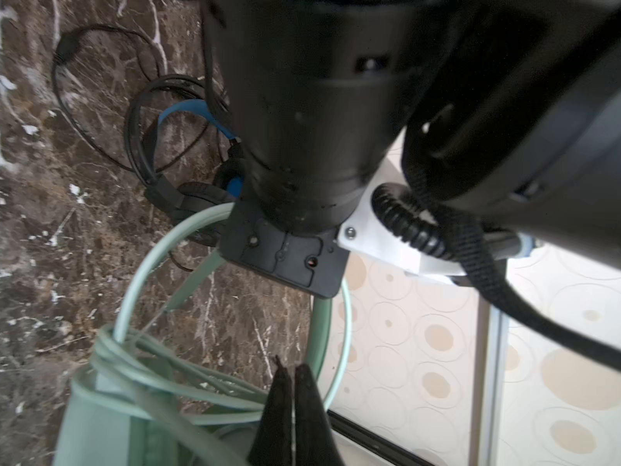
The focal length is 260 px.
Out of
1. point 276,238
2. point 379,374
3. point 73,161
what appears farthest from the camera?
point 379,374

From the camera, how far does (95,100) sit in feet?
0.93

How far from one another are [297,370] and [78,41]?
38.8 centimetres

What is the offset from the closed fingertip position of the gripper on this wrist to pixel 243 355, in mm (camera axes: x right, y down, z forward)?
(-130, 181, 427)

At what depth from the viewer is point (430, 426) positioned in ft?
2.15

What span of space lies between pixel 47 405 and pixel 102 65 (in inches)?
14.25

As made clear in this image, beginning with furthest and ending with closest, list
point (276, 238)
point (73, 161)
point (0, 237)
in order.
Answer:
point (73, 161), point (0, 237), point (276, 238)

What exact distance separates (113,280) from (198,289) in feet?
0.42

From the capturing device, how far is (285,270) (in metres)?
0.13

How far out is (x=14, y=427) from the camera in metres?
0.25

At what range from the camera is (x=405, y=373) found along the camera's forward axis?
2.189 ft

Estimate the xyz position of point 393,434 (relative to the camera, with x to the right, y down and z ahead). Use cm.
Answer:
(21.7, 49.7, 70.9)

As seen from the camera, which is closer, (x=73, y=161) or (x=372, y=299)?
(x=73, y=161)

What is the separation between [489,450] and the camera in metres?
0.57

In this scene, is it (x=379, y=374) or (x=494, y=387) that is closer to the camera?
(x=494, y=387)

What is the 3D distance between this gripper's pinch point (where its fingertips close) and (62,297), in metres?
0.32

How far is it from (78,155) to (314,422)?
35.6 centimetres

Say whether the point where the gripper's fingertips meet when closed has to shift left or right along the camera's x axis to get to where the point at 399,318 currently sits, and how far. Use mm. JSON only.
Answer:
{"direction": "right", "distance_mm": 222}

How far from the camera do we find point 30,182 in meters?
0.24

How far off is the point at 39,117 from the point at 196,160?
0.599 feet

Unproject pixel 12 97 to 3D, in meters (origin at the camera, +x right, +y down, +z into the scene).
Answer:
(-0.284, -0.121, 0.229)

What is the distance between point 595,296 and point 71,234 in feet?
2.54

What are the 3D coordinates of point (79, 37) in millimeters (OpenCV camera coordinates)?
(-252, -200, 267)

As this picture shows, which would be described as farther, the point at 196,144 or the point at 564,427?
the point at 564,427

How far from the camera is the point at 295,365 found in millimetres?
692

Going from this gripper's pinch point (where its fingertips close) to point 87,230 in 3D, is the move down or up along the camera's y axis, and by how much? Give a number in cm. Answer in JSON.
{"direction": "up", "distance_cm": 5.3}

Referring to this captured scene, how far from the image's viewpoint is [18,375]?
0.808 ft
